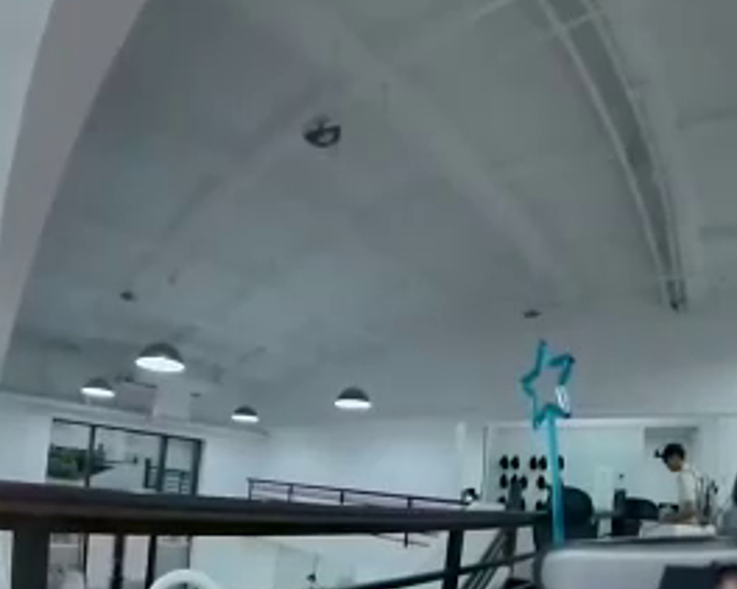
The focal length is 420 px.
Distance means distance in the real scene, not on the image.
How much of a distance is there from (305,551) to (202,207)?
18.662 feet

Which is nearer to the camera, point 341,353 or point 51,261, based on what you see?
point 51,261

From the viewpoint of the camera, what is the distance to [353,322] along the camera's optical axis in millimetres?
6056

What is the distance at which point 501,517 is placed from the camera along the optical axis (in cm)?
156.2

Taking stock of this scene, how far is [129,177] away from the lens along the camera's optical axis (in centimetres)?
330.3

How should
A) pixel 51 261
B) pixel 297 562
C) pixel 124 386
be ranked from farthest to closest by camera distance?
pixel 297 562 → pixel 124 386 → pixel 51 261

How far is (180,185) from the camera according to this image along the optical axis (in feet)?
11.484

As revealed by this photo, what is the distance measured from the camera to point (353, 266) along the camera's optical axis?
4854mm

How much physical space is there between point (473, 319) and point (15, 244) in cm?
548.6

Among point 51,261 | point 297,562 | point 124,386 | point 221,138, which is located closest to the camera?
point 221,138

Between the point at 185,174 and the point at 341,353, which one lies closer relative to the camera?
the point at 185,174

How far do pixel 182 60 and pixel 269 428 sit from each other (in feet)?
17.232

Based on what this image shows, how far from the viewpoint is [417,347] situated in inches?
261.53

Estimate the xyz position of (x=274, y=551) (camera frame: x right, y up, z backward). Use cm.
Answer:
(-150.2, -445.2, -630.5)

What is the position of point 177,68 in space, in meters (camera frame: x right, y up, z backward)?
(-1.090, 1.500, -2.531)

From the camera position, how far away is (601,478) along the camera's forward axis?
18.564 ft

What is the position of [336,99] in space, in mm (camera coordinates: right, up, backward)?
(-168, 1305, -2916)

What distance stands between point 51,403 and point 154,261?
289.5 cm

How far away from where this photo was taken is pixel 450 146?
3344 mm

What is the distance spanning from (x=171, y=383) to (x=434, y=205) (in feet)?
14.440

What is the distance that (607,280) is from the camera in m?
5.004

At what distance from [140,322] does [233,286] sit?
65.86 inches

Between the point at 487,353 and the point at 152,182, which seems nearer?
the point at 152,182
